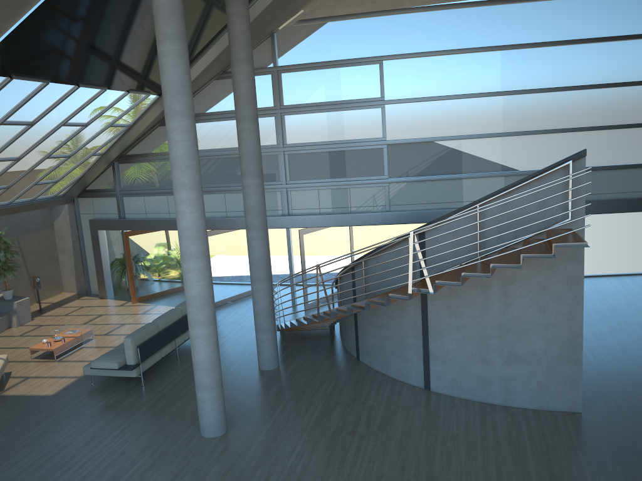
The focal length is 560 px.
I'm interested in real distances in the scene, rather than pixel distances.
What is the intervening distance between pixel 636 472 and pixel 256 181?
668 cm

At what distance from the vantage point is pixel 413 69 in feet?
40.7

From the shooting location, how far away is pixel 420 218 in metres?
12.7

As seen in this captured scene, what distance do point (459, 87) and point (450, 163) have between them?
1.68 meters

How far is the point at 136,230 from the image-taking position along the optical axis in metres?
14.8

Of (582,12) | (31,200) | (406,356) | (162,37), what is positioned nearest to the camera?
(162,37)

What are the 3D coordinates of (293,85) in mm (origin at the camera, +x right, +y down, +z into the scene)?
(-636, -3617, 12959)

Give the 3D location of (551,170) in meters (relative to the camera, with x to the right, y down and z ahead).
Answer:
(2.97, -0.91, 7.17)

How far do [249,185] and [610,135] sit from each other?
8.27 meters

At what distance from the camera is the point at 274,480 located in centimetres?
668

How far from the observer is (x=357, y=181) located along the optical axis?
12992 mm

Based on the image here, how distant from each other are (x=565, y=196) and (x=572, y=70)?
20.3ft

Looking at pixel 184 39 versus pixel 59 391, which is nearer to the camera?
pixel 184 39

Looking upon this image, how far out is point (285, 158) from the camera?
43.7 feet

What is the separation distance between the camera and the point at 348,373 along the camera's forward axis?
31.5 feet

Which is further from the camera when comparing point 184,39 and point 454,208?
point 454,208

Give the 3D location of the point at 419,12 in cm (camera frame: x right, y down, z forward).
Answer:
(215, -501, 1219)

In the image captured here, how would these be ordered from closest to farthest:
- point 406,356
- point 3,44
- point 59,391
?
point 3,44 → point 406,356 → point 59,391

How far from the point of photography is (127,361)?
9503 mm

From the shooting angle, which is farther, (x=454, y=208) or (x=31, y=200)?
(x=31, y=200)

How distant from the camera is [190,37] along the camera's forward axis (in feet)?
34.5

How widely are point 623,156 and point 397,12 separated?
234 inches

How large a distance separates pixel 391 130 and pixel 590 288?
6.27 m
